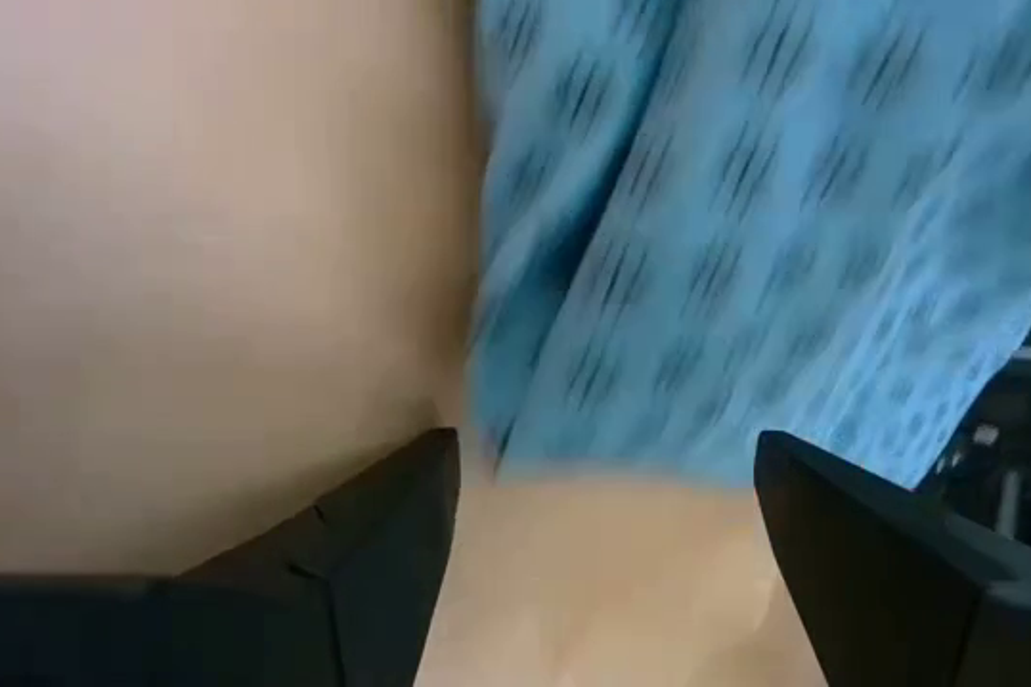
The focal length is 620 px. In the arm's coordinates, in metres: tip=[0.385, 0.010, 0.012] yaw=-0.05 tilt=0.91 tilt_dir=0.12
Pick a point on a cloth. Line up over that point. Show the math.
Cloth: pixel (750, 226)
Spot straight below the gripper: (569, 447)
Error right in the image: about 0.019 m
Error up in the image: about 0.039 m
Image right, in the arm's axes = (cos(yaw), sin(yaw)) = (cos(-0.05), sin(-0.05)) = (0.999, -0.050)
Image up, in the arm's axes = (-sin(yaw), cos(yaw)) = (0.050, 0.999)
Move = error right * image right + error up * image up = 0.019 * (0.999, -0.050) + 0.039 * (0.050, 0.999) = (0.021, 0.038) m
New position = tip + move = (0.385, 0.010) + (0.021, 0.038) = (0.406, 0.048) m
Length of the move = sqrt(0.021^2 + 0.038^2) = 0.043 m
Already lined up (within 0.02 m)? 0.043 >= 0.02, so no
